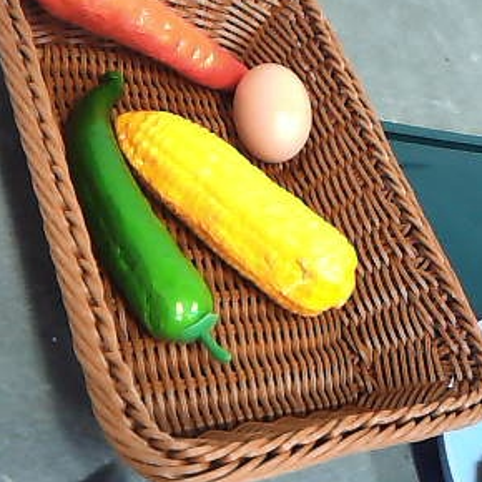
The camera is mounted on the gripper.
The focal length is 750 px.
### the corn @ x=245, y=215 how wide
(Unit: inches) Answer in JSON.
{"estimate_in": 1.7}

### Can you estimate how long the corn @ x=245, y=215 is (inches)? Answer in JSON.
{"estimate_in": 5.6}

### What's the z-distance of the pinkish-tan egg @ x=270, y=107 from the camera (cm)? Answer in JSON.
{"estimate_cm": 40.6}

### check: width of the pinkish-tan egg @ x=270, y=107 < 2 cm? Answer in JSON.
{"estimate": false}

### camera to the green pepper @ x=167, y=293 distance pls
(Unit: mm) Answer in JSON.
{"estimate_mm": 320}

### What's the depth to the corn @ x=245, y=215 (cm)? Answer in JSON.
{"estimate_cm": 35.4}

